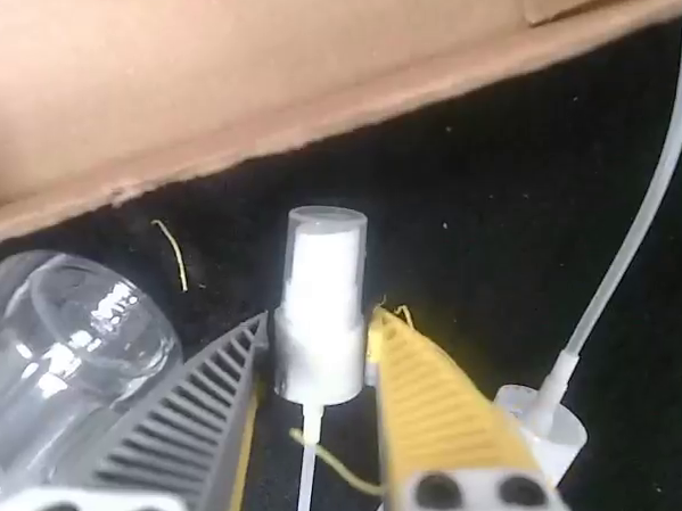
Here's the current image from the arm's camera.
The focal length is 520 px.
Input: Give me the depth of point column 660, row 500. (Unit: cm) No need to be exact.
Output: Depth: 15 cm.
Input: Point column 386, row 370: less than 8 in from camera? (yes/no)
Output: yes
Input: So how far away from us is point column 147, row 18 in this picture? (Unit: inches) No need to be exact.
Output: Depth: 5 in.
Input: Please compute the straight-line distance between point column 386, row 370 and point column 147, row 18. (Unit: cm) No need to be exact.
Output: Approximately 9 cm.
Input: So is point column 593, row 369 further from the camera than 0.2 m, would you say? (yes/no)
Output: no
